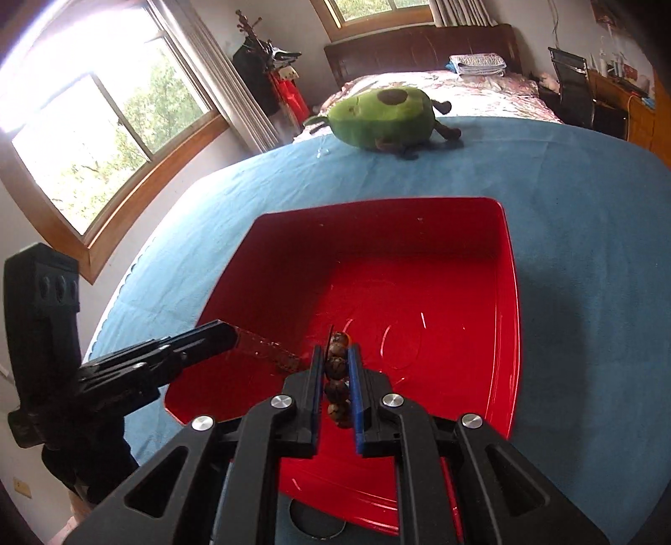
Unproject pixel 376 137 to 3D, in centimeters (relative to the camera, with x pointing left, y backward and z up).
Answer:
(-6.7, -36.1, 23.8)

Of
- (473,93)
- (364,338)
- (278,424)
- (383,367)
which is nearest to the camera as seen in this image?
(278,424)

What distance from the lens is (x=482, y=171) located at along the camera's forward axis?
0.919ft

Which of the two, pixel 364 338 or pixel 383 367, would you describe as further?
pixel 364 338

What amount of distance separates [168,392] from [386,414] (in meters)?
0.204

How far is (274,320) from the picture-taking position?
270 millimetres

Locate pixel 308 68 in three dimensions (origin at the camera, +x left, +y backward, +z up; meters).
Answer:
(0.268, -1.917, 2.201)

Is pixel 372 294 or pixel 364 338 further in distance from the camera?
pixel 372 294

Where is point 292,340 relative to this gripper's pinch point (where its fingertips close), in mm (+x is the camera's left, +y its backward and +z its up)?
(44, -118, -17)

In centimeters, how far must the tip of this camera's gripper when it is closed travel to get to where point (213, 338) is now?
8.0

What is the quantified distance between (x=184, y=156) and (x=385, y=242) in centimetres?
172.9

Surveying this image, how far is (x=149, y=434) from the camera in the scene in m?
0.237

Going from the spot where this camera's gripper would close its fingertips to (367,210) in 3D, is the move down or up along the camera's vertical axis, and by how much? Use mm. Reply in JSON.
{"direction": "up", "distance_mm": 106}

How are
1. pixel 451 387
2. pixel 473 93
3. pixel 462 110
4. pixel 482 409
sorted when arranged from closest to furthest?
pixel 482 409
pixel 451 387
pixel 462 110
pixel 473 93

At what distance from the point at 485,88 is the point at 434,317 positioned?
2.035 m

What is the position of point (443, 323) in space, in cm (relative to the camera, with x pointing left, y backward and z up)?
(-9.0, -20.0, -3.2)

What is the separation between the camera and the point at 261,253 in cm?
28.1

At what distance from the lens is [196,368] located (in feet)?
0.692

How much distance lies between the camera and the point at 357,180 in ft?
1.194

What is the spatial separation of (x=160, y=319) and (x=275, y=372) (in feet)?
0.918

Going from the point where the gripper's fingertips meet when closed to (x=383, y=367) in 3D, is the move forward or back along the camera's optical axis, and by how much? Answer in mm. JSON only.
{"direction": "forward", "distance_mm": 70}

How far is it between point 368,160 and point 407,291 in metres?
0.265

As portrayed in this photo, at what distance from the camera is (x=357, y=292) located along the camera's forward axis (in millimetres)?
252

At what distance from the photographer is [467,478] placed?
0.047 meters

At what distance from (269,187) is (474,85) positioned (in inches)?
74.35

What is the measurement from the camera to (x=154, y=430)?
9.39 inches
